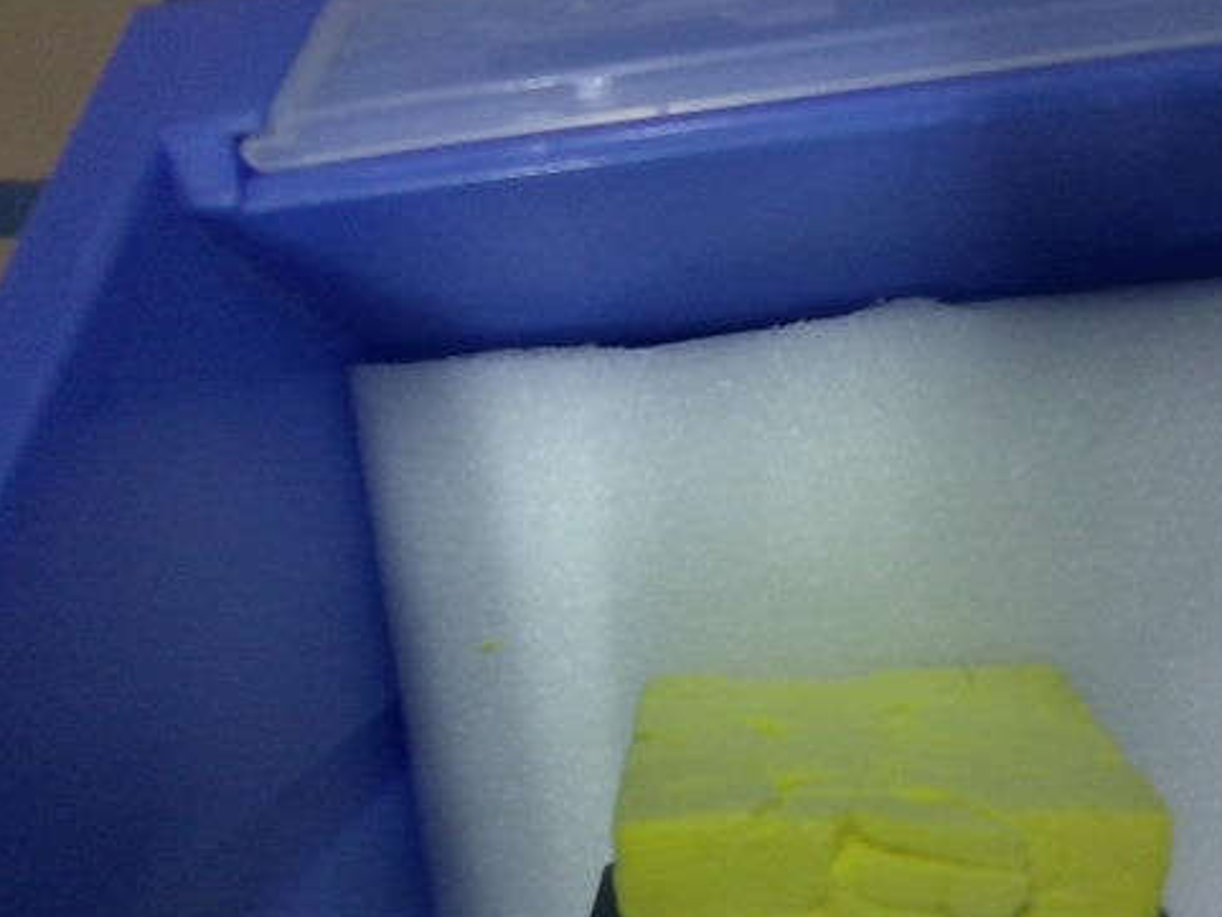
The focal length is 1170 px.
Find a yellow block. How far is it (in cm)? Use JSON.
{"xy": [887, 880], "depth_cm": 12.0}
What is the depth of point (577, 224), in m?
0.150
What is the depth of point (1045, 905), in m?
0.120
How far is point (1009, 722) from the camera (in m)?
0.150
